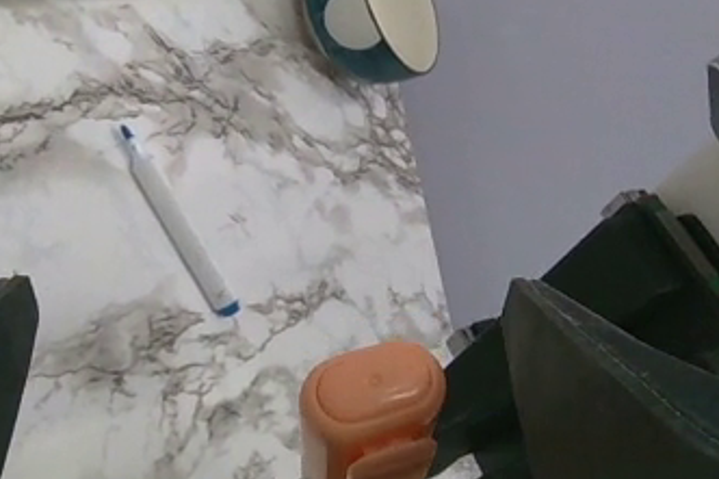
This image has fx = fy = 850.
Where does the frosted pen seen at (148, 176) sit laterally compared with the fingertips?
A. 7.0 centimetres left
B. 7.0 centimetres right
A
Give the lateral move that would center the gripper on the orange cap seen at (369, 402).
1.6 centimetres right
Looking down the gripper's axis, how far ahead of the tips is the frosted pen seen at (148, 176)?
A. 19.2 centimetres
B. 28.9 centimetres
A
